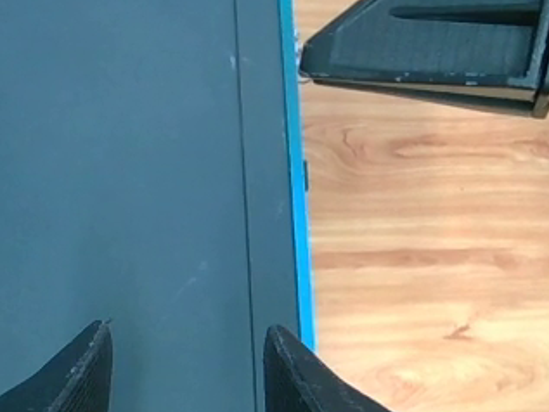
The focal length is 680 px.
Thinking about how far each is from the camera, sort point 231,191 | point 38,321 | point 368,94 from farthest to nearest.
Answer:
point 368,94
point 231,191
point 38,321

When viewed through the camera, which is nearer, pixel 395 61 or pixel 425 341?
pixel 395 61

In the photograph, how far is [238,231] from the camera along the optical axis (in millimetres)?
221

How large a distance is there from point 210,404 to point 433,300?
0.394 m

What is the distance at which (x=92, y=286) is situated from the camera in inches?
8.11

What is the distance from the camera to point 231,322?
8.39 inches

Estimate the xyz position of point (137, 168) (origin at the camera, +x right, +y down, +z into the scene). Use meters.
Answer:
(-0.045, -0.012, 0.219)

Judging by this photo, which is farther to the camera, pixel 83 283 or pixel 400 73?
pixel 400 73

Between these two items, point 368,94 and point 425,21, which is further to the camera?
point 368,94

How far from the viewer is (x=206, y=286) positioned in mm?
214

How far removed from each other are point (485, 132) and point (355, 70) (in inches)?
16.00

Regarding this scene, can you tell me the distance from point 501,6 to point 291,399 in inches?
6.27

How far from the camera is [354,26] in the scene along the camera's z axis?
242 mm

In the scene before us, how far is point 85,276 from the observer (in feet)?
0.677

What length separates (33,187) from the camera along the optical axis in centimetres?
21.0

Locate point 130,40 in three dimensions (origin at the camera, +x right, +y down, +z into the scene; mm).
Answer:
(-49, -56, 229)

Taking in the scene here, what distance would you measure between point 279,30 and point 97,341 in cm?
14.8

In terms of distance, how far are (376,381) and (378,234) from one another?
12.0cm

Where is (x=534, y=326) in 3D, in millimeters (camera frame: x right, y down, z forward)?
(214, 101, 583)

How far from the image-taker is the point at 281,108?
0.235m

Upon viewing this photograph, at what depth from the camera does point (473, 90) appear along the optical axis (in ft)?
0.762

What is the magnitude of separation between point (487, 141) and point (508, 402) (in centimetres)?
22.2

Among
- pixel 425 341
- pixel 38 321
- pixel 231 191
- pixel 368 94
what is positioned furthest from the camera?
pixel 368 94
